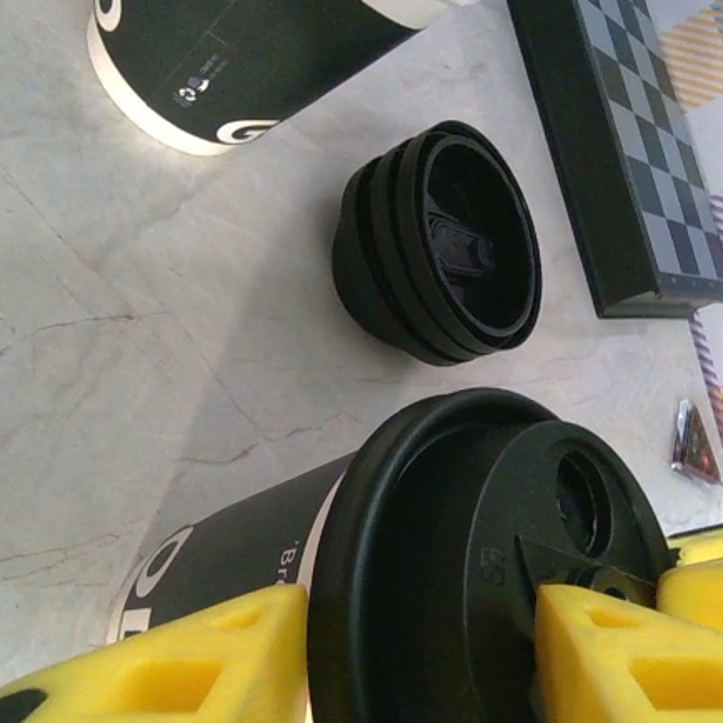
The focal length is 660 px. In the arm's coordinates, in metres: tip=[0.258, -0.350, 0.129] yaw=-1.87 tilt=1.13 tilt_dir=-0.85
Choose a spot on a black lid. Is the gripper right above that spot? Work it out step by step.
Black lid: at (477, 557)
Spot straight below the gripper: (422, 622)
Offset right in the picture ≈ 0.003 m
Offset up in the picture ≈ 0.008 m
Picture right, in the arm's axes = (cos(yaw), sin(yaw)) = (cos(-1.87), sin(-1.87)) = (-0.295, -0.956)
Picture up, in the arm's axes = (-sin(yaw), cos(yaw)) = (0.956, -0.295)
Move = offset right · picture right + offset up · picture up = 0.003 · (-0.295, -0.956) + 0.008 · (0.956, -0.295) = (0.007, -0.005) m
Target = tip + move = (0.258, -0.350) + (0.007, -0.005) = (0.265, -0.355) m
Distance to move = √(0.007² + (-0.005)²) = 0.009 m
Lined up (within 0.02 m)? 0.009 < 0.02, so yes
